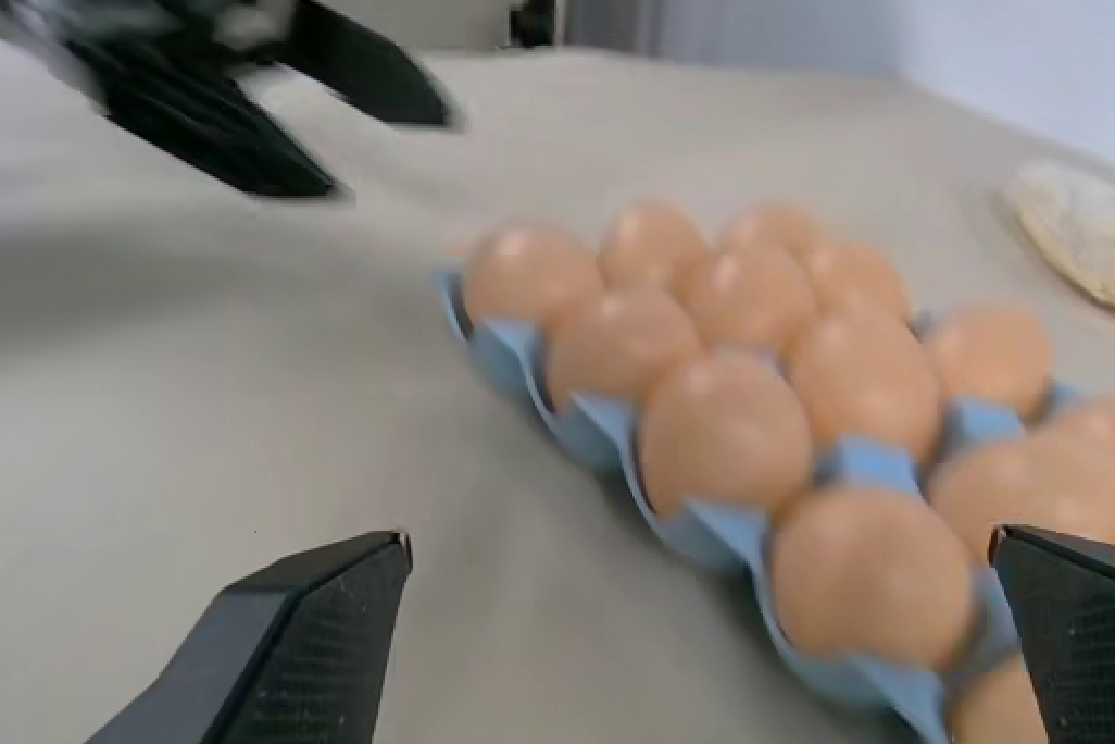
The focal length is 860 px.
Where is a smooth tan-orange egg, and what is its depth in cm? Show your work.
Location: (870, 568)
Edge pixels: (772, 562), (971, 585)
Span in pixels = √((971 − 772)² + (585 − 562)²) = 200 px
Actual span ≈ 4.2 cm
Depth = focal length × actual span ÷ span in pixels = 860 × 4.2 ÷ 200 = 18.1 cm
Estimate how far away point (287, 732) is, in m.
0.07
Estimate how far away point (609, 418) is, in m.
0.21
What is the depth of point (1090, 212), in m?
0.45
